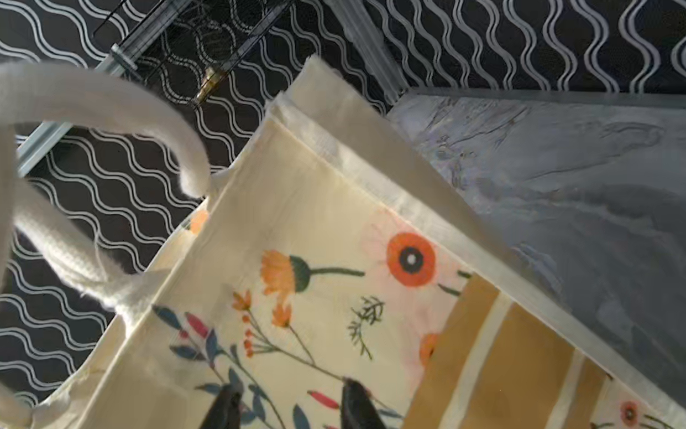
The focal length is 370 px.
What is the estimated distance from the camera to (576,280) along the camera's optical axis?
37.5cm

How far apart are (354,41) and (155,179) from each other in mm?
453

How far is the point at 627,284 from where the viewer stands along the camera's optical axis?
1.154ft

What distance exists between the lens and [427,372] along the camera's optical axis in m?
0.168

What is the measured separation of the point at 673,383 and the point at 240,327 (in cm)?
31.4

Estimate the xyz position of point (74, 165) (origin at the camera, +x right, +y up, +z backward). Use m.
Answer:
(-0.425, 0.073, -0.528)

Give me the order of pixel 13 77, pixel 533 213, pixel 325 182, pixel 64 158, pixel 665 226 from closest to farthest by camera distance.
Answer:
1. pixel 13 77
2. pixel 325 182
3. pixel 665 226
4. pixel 533 213
5. pixel 64 158

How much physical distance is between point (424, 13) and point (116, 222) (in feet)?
1.984

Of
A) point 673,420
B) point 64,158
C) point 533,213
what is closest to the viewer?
point 673,420

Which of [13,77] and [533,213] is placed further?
[533,213]

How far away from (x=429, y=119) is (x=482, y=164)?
0.524 ft

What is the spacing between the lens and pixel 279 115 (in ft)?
0.458

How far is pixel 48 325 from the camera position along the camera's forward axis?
57.1cm

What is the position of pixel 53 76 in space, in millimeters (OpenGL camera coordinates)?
(-72, 32, -81)

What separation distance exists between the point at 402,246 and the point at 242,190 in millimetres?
69

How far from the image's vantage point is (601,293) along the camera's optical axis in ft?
1.174

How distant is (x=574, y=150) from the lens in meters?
0.456

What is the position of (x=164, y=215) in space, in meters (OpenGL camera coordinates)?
(-0.321, 0.000, -0.624)

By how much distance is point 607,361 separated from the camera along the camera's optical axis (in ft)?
0.563

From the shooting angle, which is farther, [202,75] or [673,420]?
[202,75]

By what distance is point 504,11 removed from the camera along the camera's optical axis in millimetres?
516

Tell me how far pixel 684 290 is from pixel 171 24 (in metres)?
0.664

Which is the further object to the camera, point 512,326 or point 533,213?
point 533,213
